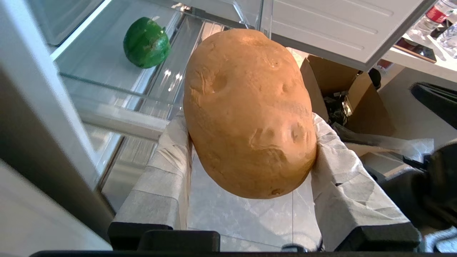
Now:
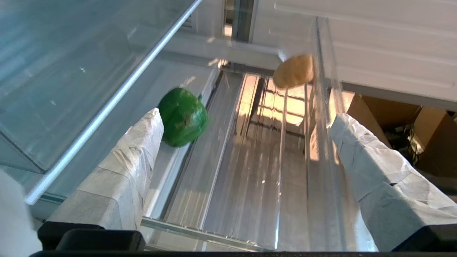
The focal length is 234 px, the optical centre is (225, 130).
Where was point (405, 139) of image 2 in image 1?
[339, 103]
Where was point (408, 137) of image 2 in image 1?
[342, 102]
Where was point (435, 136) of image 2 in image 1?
[361, 101]
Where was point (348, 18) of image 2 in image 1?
out of view
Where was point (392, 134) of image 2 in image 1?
[330, 98]
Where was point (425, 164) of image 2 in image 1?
[350, 124]
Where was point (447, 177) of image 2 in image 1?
[363, 134]
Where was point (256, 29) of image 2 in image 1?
out of view
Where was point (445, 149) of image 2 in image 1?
[366, 112]
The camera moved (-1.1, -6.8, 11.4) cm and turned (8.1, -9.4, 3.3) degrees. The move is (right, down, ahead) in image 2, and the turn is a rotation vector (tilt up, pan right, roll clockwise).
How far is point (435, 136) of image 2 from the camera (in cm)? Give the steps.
In image 1: (361, 101)
Lens distortion: too large to triangulate
Depth: about 109.4 cm
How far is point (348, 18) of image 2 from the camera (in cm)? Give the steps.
In image 1: out of view, so can't triangulate
Depth: about 48.3 cm
